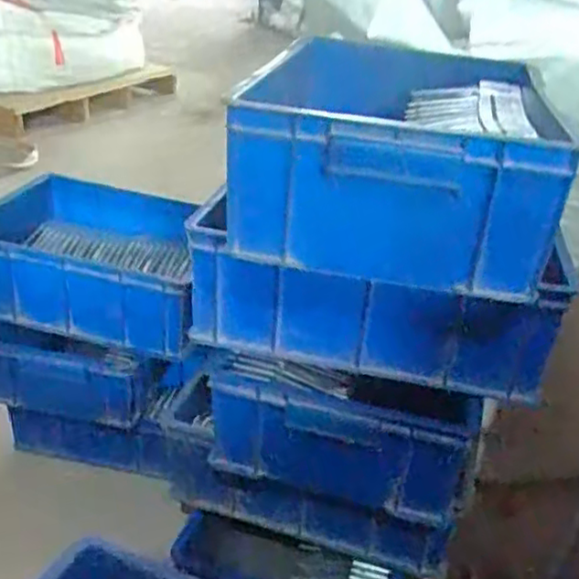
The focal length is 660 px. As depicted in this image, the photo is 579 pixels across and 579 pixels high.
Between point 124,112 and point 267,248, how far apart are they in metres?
2.154

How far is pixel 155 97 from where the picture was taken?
2660mm

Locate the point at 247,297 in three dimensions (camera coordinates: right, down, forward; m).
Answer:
(-0.045, 0.009, 0.707)

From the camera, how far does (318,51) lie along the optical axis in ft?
3.052

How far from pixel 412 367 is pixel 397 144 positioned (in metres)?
0.262

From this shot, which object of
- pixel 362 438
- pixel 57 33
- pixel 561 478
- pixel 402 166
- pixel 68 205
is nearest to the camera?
pixel 402 166

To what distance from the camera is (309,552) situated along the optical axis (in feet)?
2.952

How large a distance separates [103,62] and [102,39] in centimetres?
8.0

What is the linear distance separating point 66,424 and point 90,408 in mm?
66

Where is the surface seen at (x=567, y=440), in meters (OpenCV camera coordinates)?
(0.433, 0.235, 1.023)

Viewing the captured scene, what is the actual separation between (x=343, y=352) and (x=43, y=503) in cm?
74.5

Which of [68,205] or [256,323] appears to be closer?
[256,323]

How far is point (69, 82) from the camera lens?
94.52 inches

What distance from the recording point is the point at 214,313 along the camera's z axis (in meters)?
0.727

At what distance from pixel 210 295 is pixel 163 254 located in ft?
1.668

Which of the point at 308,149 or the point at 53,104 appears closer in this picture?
the point at 308,149

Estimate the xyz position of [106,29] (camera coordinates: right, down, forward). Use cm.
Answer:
(-66.7, -94.7, 245.7)

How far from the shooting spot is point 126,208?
1.158 meters

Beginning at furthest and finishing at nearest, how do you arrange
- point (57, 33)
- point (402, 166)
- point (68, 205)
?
point (57, 33), point (68, 205), point (402, 166)

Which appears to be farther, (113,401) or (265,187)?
(113,401)

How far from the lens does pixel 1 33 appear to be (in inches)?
82.36

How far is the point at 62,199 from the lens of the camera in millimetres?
1138

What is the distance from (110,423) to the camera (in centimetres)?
106.9
